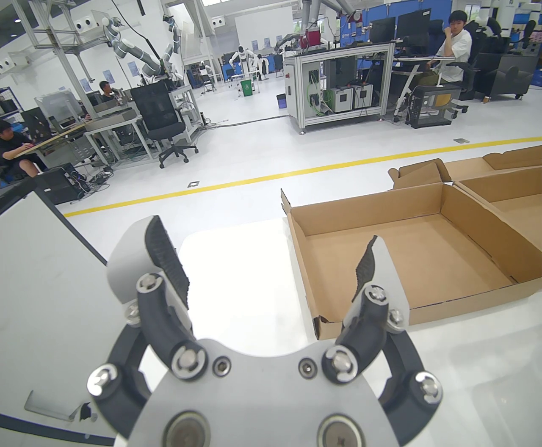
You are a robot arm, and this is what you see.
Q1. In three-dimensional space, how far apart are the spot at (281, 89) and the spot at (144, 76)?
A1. I get 3.29 m.

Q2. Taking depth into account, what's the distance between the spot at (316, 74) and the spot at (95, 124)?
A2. Best guess: 3.32 m.

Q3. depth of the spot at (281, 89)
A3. Somewhere near 5.05 m.

